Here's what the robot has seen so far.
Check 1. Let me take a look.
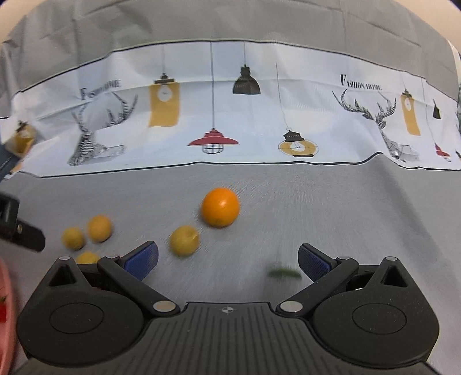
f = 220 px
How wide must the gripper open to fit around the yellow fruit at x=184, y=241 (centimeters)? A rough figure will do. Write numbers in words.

three centimetres

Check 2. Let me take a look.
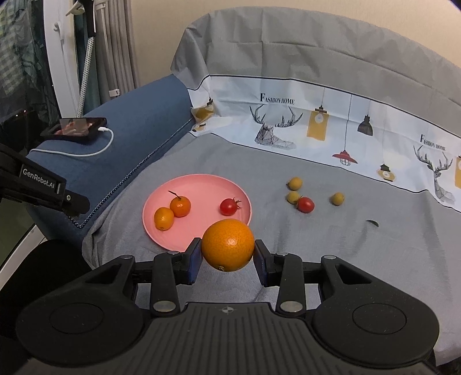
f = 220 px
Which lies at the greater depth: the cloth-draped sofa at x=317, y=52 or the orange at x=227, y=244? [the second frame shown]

the cloth-draped sofa

